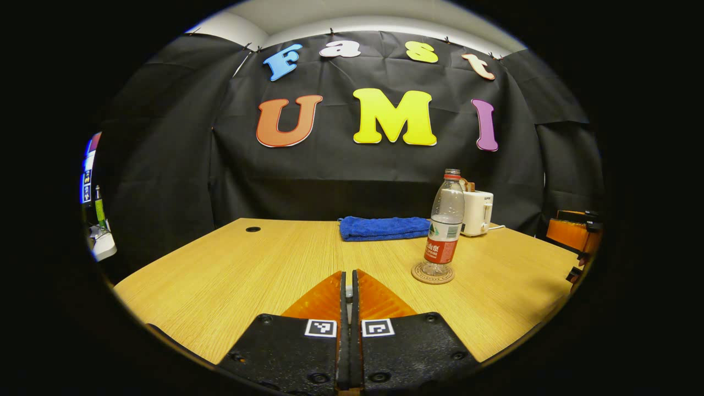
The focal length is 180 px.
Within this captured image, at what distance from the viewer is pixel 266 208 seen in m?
0.695

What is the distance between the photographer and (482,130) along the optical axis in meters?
0.579

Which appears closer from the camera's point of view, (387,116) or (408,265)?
(408,265)

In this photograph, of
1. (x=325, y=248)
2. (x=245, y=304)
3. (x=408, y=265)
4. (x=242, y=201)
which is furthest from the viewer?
(x=242, y=201)

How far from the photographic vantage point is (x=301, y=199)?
680mm

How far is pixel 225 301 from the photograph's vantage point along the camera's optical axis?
0.553 feet

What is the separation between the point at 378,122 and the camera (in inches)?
24.94

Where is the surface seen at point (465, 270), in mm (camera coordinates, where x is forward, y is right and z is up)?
(277, 233, -158)

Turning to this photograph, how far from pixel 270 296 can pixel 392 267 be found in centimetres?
23.8

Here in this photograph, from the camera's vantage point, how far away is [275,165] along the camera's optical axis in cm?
66.3

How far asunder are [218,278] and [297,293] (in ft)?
0.505

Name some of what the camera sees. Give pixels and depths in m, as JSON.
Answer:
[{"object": "coaster", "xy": [433, 279], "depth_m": 0.260}]

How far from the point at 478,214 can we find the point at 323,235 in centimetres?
48.7

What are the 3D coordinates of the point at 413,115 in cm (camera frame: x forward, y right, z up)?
(61.5, 26.4, 41.0)

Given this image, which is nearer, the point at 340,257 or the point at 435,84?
the point at 340,257

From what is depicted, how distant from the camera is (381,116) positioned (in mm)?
628

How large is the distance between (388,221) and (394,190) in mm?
156

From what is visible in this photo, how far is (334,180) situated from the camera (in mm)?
660
